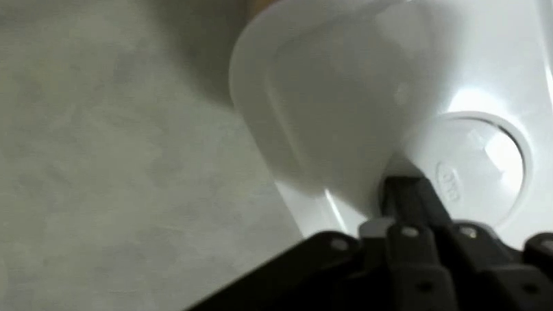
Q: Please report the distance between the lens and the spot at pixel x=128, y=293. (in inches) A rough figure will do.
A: 16 inches from the camera.
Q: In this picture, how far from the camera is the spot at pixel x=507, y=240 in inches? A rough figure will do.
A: Depth: 7 inches.
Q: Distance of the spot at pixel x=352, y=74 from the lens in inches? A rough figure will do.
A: It's roughly 6 inches from the lens.
